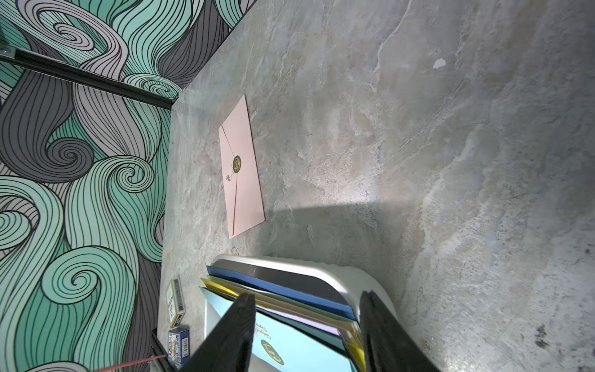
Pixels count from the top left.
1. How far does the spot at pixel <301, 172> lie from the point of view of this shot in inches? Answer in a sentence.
It's 10 inches away.
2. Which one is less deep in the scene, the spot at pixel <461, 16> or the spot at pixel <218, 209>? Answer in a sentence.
The spot at pixel <461, 16> is nearer.
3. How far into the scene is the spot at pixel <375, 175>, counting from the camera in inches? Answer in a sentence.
Its depth is about 8 inches.
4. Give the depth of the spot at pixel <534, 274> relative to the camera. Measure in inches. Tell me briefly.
Depth: 5 inches.
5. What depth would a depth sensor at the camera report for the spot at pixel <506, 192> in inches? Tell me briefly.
5 inches from the camera.
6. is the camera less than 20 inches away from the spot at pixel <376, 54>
Yes
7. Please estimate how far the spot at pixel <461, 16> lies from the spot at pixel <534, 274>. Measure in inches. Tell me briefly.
7 inches or so.
